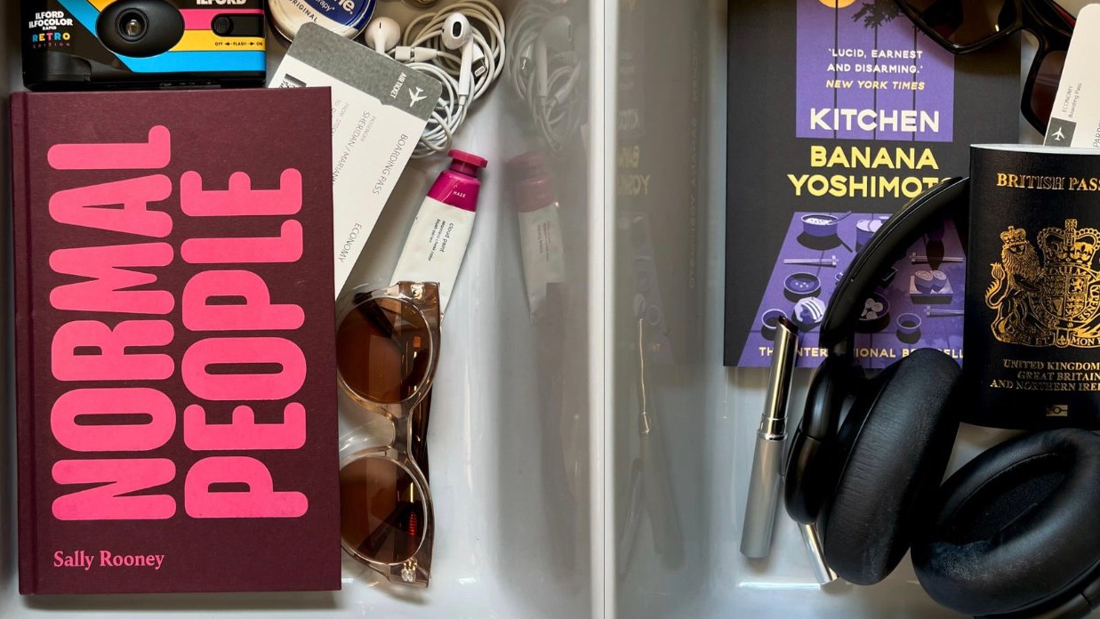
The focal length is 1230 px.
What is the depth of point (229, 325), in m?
0.545
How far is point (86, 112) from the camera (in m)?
0.546
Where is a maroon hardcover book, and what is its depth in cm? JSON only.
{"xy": [172, 341], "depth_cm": 54.6}
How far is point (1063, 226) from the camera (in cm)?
53.5
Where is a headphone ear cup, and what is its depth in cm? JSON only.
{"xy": [891, 469], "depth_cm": 49.0}
